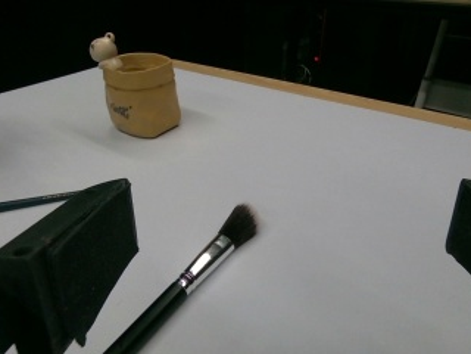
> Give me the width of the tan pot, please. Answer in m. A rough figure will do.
approx. 0.08 m
